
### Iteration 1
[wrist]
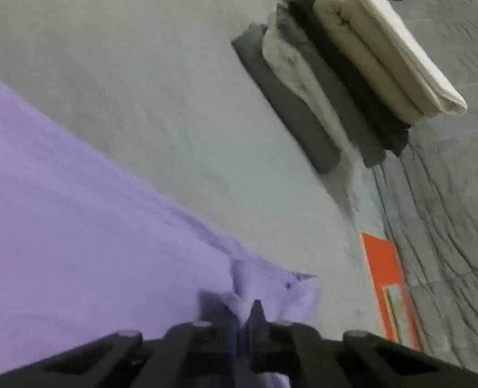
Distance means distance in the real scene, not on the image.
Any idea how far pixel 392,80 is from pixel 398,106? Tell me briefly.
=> Roughly 1.4 inches.
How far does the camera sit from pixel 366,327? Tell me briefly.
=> 14.3 inches or so.
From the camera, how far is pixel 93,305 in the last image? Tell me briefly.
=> Estimated at 4.4 inches.

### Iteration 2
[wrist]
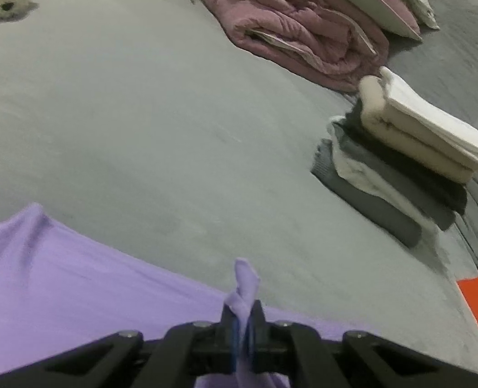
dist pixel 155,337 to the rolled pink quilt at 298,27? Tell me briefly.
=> It's about 36.2 inches.
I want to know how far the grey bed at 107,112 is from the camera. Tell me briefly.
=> It's roughly 13.0 inches from the lens.
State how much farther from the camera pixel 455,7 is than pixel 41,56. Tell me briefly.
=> It's 21.2 inches deeper.
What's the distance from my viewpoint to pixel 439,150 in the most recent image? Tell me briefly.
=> About 16.1 inches from the camera.
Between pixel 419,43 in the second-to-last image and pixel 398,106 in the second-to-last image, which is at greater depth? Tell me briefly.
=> Farther: pixel 419,43 in the second-to-last image
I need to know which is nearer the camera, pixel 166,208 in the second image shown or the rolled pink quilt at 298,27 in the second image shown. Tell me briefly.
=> Pixel 166,208 in the second image shown.
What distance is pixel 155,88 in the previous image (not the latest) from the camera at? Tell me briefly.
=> I'd estimate 8.4 inches.
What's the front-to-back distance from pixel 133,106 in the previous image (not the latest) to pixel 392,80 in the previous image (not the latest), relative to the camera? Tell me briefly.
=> Looks like 6.3 inches.
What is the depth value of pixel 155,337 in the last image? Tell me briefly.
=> It's roughly 7.0 inches from the lens.
